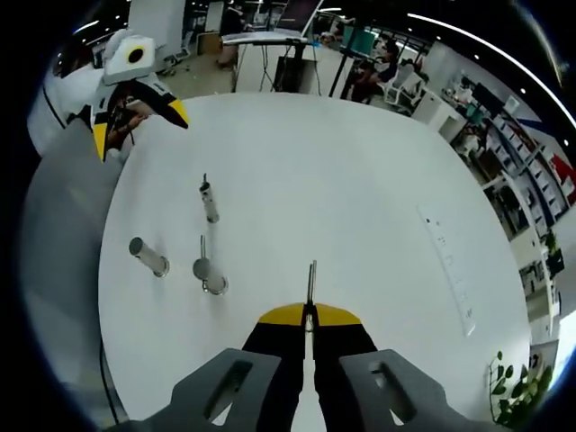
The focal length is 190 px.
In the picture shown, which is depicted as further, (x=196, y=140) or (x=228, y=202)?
(x=196, y=140)

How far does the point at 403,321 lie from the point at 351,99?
95.05 inches

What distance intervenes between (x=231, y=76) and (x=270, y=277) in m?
3.281

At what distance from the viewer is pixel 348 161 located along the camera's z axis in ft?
1.173

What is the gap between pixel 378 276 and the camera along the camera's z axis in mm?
242

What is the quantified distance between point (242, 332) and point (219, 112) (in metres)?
0.442

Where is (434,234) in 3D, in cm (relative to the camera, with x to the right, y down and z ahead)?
(26.7, 3.0, 31.3)

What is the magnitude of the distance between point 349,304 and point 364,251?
0.080 m

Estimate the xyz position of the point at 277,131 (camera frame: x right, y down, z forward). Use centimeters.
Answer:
(-4.7, -18.1, 36.2)

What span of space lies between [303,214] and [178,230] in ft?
0.576

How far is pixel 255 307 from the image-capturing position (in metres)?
0.192

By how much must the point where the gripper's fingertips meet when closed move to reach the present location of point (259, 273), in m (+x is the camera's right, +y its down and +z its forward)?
(-0.052, 0.001, 0.088)

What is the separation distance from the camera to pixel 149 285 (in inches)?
6.62

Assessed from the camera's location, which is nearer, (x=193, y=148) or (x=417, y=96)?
(x=193, y=148)

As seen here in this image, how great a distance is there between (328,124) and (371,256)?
0.331 m

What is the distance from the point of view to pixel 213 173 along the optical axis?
0.901 ft

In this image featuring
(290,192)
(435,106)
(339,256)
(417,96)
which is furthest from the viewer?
(417,96)

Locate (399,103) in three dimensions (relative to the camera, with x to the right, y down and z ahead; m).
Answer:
(1.544, -1.811, 2.289)

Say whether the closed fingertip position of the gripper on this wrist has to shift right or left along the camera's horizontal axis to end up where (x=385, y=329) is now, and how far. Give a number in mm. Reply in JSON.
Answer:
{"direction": "right", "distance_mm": 108}

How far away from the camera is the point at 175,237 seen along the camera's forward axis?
0.209 metres

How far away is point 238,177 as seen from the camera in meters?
0.279

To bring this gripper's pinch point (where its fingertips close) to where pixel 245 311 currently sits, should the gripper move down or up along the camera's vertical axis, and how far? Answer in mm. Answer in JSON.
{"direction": "down", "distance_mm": 40}

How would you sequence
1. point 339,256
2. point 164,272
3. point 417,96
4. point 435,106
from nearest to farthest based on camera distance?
point 164,272 → point 339,256 → point 435,106 → point 417,96

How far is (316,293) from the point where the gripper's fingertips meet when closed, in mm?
94

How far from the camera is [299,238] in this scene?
9.77 inches

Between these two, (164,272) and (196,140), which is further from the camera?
(196,140)

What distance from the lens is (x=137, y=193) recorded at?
0.733ft
